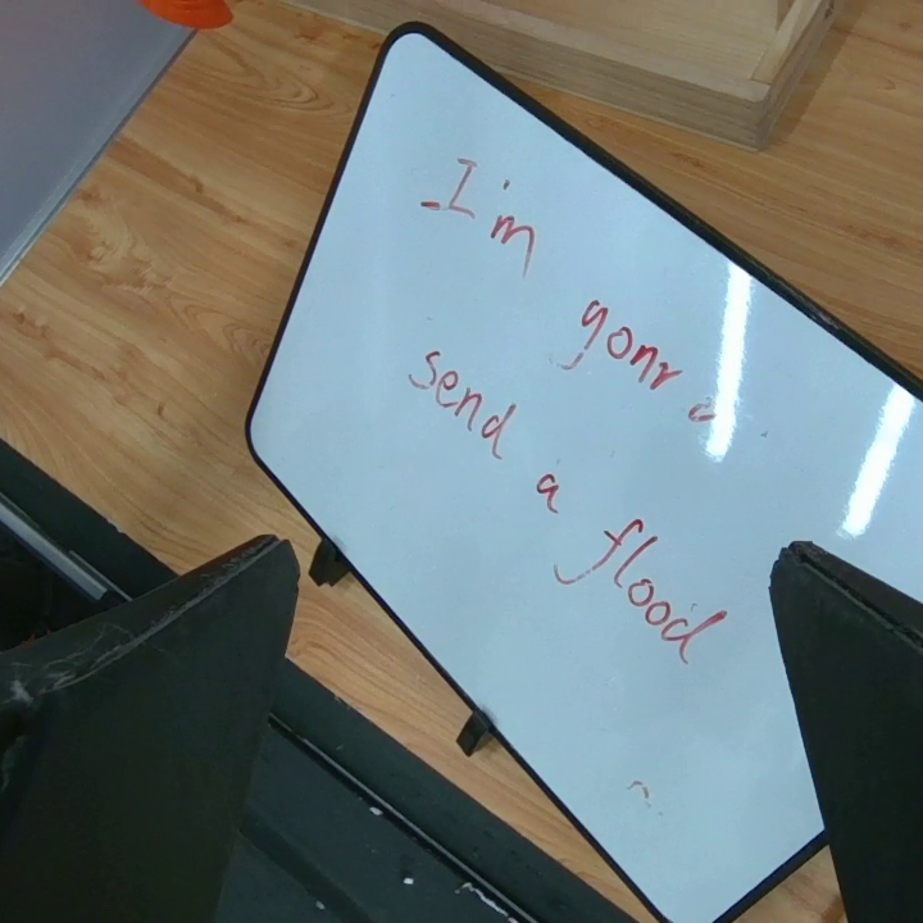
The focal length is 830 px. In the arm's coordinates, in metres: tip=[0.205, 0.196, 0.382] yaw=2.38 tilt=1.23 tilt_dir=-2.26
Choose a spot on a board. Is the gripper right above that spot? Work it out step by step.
Board: pixel (567, 412)
Going straight down, the gripper lands at: (646, 678)
Offset right in the image ≈ -0.030 m
Offset up in the image ≈ 0.125 m
Image right, in the arm's axes = (cos(yaw), sin(yaw)) = (cos(2.38), sin(2.38)) = (-0.724, 0.690)
Image up, in the arm's axes = (-sin(yaw), cos(yaw)) = (-0.690, -0.724)
Move = offset right × image right + offset up × image up = -0.030 × (-0.724, 0.690) + 0.125 × (-0.690, -0.724) = (-0.065, -0.111) m
Goal = tip + move = (0.205, 0.196) + (-0.065, -0.111) = (0.140, 0.085) m
Distance to move = √((-0.065)² + (-0.111)²) = 0.129 m
Lined up (within 0.02 m)? 0.129 ≥ 0.02, so no
